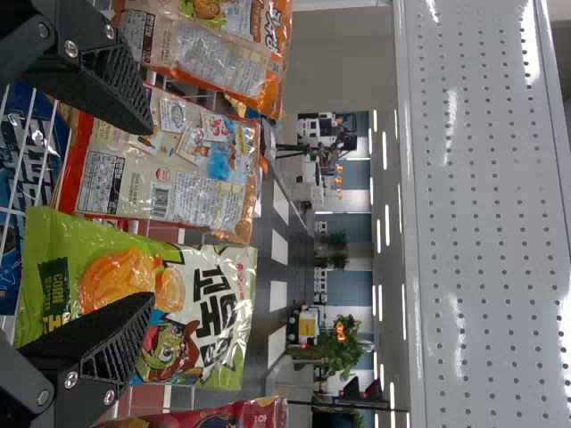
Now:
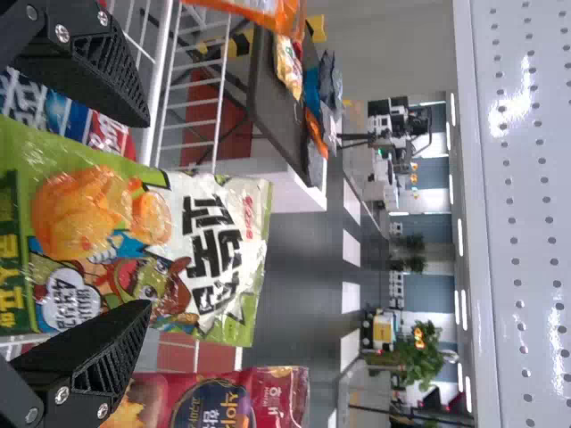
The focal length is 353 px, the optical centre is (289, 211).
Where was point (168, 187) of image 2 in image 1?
[182, 262]
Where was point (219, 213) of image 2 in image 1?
[220, 281]
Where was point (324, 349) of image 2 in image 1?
[253, 347]
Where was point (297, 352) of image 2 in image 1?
hidden
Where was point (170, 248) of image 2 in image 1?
[184, 314]
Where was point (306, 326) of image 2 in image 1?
hidden
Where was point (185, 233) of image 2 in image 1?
[195, 300]
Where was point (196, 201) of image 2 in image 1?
[204, 273]
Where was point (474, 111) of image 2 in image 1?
[412, 202]
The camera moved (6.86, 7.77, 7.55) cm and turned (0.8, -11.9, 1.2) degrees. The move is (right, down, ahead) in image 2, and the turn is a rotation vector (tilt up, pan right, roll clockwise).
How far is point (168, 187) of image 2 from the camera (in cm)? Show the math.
Same point in image 1: (182, 262)
Lens distortion: small
Corrected for the turn = (182, 262) rotated by (-0.8, 11.9, -1.2) degrees = (259, 266)
Shift in x = 259 - 168 = 91 px
Pixels from centre = 259 - 289 = -30 px
Depth = (focal length * move right - pixels from centre * move ahead) / shift = (353 * 6.86 - (-30) * 7.55) / 91 = (2421.58 - (-226.5)) / 91 = 2648.08 / 91 = 29.1 cm
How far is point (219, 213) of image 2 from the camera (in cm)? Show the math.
Same point in image 1: (220, 281)
Lens distortion: small
Corrected for the turn = (220, 281) rotated by (-0.8, 11.9, -1.2) degrees = (296, 285)
Shift in x = 296 - 219 = 77 px
Pixels from centre = 296 - 289 = 7 px
Depth = (focal length * move right - pixels from centre * move ahead) / shift = (353 * 6.86 - 7 * 7.55) / 77 = (2421.58 - 52.85) / 77 = 2368.73 / 77 = 30.8 cm
